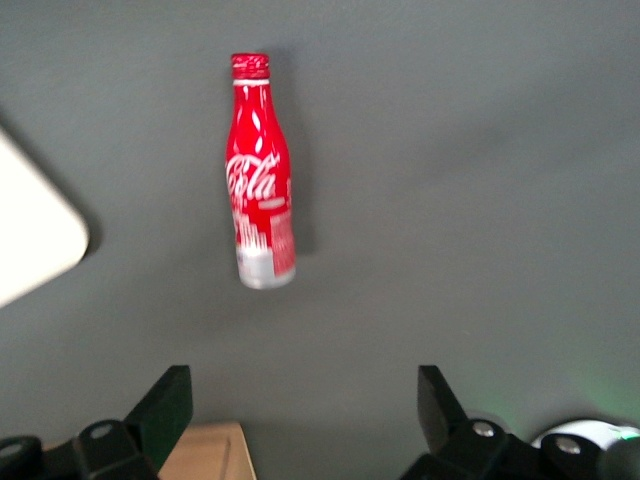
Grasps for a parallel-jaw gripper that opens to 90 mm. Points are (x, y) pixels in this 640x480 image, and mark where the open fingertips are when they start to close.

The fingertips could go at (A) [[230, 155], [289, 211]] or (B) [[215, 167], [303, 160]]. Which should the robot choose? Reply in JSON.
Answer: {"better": "B", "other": "too_narrow"}

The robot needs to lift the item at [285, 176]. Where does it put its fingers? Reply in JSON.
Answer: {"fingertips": [[217, 177], [303, 174]]}

